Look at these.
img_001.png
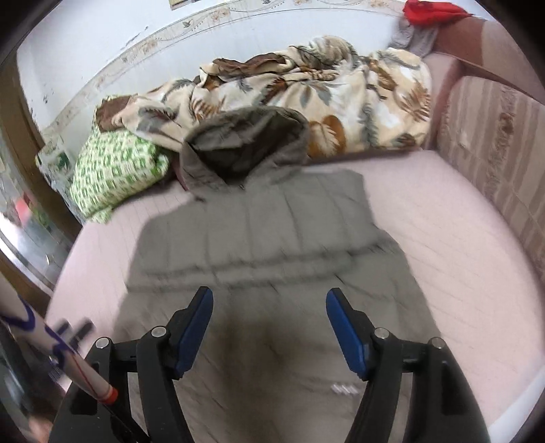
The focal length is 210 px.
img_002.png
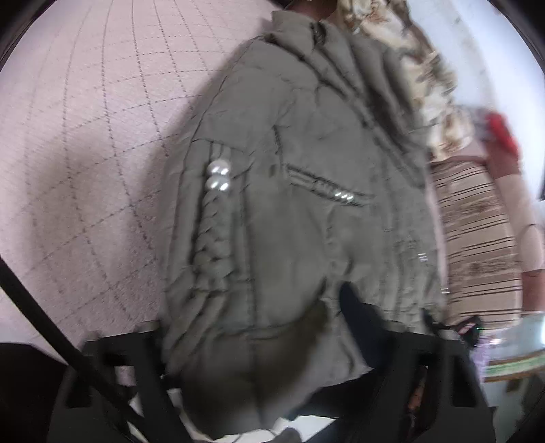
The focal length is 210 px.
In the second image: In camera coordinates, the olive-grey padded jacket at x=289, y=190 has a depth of 5.8 in.
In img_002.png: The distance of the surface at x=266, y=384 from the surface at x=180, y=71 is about 9.5 in.
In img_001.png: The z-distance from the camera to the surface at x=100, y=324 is 12.7 in.
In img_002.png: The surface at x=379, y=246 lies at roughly 8.2 in from the camera.
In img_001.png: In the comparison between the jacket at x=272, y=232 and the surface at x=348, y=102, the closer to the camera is the jacket at x=272, y=232.
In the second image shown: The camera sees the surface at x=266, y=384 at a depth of 3.0 in.
